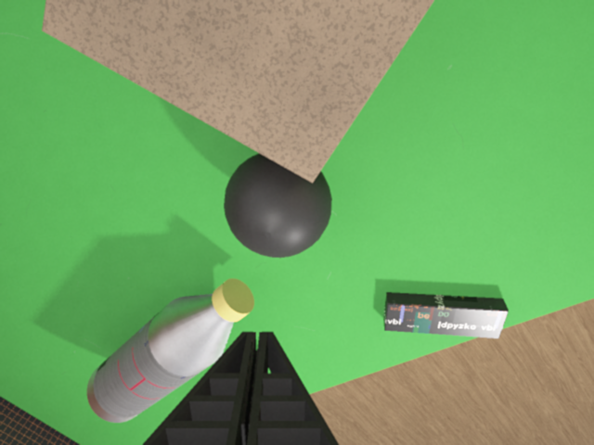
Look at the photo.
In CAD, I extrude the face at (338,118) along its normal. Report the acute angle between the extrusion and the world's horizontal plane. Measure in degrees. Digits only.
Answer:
90
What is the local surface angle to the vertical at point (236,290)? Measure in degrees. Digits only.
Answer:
0
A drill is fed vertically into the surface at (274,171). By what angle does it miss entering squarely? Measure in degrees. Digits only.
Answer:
63
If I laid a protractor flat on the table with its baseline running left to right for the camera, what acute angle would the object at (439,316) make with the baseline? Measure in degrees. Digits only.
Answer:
3
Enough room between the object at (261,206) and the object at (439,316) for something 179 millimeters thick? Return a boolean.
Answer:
false
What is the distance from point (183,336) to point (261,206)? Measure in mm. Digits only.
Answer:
143
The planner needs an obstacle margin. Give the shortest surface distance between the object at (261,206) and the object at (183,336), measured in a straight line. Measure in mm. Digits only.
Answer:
53
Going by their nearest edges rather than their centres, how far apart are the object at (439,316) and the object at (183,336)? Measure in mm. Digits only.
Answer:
103
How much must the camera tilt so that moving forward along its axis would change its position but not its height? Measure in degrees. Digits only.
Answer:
56
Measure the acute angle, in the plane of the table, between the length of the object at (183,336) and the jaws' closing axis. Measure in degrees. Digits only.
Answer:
48
